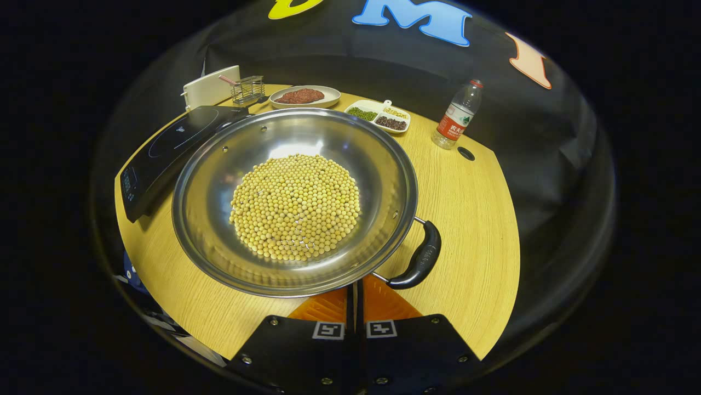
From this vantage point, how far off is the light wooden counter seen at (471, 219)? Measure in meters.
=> 0.250 meters
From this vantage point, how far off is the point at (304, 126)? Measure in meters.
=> 0.226 meters
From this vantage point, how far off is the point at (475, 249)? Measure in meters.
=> 0.215 meters
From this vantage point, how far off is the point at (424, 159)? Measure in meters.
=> 0.327 meters
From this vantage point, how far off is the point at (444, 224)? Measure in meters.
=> 0.238 meters
